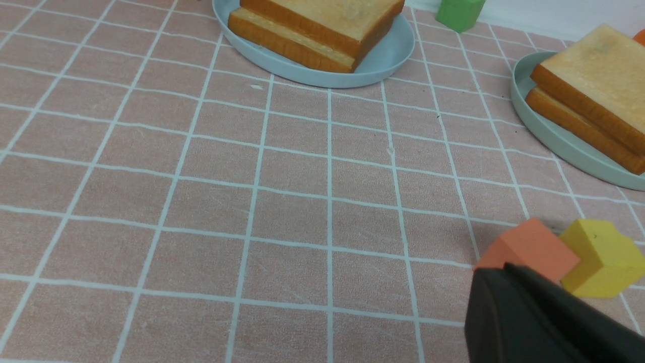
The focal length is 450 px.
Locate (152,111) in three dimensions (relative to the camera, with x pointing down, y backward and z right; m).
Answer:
(-0.049, -0.297, -0.112)

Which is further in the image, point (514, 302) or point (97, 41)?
point (97, 41)

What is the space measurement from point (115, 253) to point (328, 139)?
15.8 centimetres

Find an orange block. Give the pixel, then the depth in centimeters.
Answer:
(528, 248), 23.4 centimeters

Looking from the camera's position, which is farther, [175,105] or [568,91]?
[568,91]

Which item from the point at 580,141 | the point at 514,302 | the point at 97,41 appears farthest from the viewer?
the point at 580,141

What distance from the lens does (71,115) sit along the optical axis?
27.7 centimetres

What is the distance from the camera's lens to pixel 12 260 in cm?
20.5

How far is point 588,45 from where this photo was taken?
399 mm

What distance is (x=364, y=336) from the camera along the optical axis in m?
0.219

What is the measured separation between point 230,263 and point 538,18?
489 mm

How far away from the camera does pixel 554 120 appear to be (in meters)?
0.395

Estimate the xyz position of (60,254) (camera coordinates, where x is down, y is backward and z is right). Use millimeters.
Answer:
(31, -212, -123)

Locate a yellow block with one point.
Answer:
[602,257]

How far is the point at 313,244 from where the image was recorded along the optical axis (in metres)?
0.251

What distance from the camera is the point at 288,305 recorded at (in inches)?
8.72

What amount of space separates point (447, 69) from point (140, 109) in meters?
0.278

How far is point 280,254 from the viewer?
0.241 m
